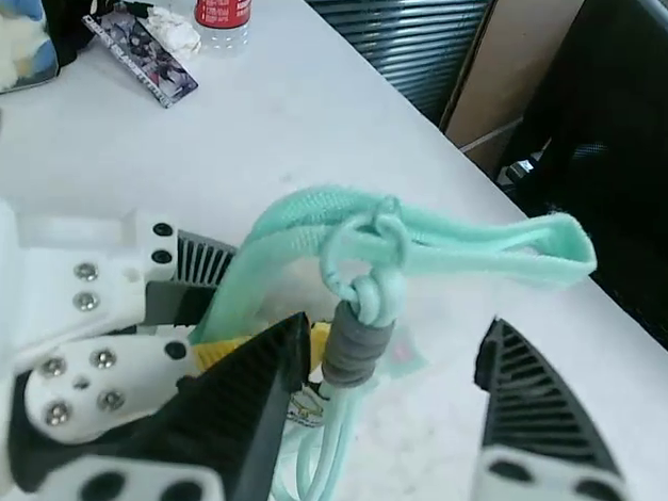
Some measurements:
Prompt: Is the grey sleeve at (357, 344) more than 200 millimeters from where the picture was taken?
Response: no

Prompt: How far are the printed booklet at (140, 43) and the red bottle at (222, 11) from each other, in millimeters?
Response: Roughly 84 millimeters in a straight line.

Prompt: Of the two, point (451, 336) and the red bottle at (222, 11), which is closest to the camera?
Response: It looks like point (451, 336) is nearer.

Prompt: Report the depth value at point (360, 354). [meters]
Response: It's about 0.141 meters away.

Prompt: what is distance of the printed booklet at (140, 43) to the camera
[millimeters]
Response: 454 millimeters or so.

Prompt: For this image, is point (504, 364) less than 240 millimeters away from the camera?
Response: yes

